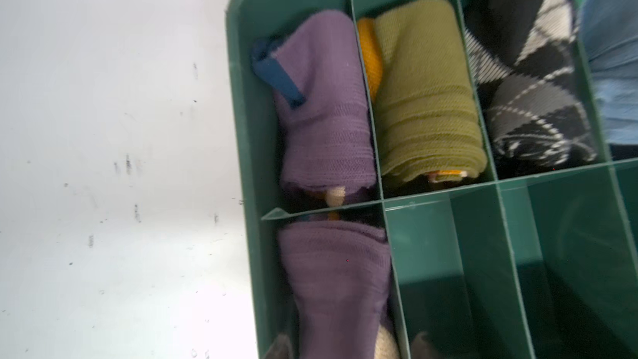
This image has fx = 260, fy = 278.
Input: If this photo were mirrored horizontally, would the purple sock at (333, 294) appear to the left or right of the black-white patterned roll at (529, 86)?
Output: right
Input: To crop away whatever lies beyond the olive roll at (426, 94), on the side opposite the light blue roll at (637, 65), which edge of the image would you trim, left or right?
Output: left
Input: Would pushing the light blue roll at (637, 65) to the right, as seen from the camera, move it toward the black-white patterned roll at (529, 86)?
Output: no
